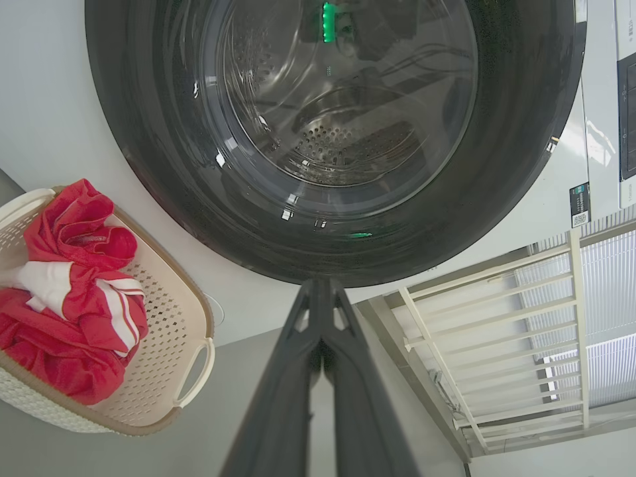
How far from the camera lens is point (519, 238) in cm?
44.0

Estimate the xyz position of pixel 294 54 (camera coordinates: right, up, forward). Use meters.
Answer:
(-0.025, 0.198, 0.354)

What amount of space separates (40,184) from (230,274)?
301 millimetres

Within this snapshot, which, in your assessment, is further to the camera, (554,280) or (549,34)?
(554,280)

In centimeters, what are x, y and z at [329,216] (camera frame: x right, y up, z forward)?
(1.8, 3.0, 45.7)

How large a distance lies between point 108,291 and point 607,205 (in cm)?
66.7

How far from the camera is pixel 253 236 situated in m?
0.449

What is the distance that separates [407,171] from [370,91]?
0.107m

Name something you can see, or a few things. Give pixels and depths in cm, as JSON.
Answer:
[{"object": "white railing", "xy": [503, 318], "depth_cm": 171.8}, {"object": "door", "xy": [172, 166], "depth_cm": 40.8}]

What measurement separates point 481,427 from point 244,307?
2476 millimetres

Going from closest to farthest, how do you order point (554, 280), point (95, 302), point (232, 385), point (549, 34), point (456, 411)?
point (549, 34) < point (95, 302) < point (232, 385) < point (554, 280) < point (456, 411)

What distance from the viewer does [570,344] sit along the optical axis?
5.889ft

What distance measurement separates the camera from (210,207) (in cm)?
43.5

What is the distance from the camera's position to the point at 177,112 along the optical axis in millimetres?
384

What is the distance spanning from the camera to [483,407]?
2.133m

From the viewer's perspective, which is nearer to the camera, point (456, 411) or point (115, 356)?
point (115, 356)

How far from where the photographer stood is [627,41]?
1.011ft

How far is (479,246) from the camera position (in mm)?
450
